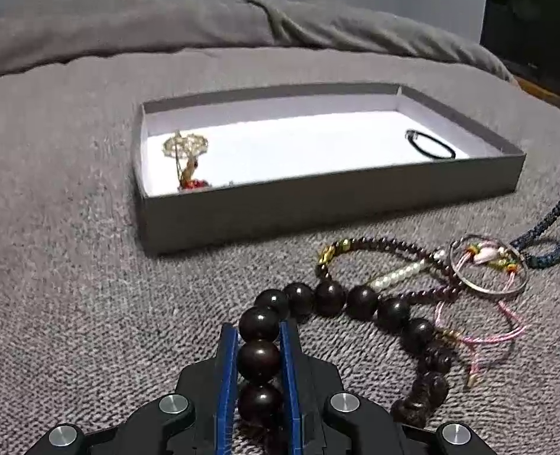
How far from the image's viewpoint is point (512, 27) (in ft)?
4.224

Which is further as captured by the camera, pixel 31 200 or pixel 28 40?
pixel 28 40

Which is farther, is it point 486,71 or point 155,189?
point 486,71

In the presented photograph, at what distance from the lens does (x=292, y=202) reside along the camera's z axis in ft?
0.633

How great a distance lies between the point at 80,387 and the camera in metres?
0.111

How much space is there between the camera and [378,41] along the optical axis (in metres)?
0.801

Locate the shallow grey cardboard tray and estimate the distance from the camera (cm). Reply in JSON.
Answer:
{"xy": [320, 200], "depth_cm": 19.8}

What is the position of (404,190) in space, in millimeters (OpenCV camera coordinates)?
(78, -23, 217)

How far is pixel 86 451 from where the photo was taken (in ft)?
0.192

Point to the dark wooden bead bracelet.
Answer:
(346, 300)

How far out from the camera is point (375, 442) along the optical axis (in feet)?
0.203

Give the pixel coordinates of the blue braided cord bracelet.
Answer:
[541, 241]

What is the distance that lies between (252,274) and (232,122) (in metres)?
0.215

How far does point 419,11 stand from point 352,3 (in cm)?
48.7

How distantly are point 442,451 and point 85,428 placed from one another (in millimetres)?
109

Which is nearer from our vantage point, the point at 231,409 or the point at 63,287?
the point at 231,409

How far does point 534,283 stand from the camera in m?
0.172

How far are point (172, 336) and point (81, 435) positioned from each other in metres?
0.080

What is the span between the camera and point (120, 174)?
256 millimetres

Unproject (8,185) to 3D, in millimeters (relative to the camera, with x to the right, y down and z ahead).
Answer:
(-222, -38, 239)
